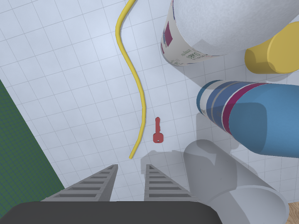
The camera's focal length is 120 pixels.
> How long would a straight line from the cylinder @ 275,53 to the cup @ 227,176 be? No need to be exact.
151 mm.
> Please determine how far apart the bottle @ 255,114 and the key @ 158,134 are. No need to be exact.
141 mm.
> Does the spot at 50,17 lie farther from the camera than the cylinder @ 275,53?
Yep.
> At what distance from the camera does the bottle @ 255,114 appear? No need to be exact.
91 mm.
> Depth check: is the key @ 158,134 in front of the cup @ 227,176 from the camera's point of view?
Nope.
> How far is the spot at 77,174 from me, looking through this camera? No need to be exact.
243 mm.
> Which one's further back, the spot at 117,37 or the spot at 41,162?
The spot at 41,162.
